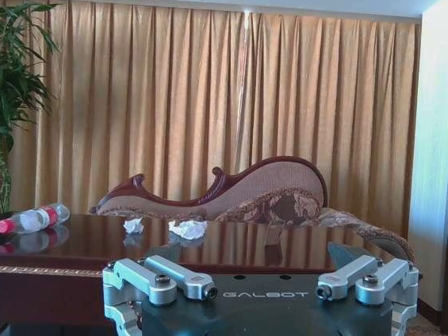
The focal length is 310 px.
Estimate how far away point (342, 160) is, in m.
2.843
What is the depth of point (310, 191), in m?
2.202
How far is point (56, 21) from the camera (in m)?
2.683
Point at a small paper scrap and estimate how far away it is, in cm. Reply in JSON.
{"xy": [133, 226], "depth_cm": 84.6}
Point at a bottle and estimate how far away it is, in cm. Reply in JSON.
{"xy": [31, 221], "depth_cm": 78.6}
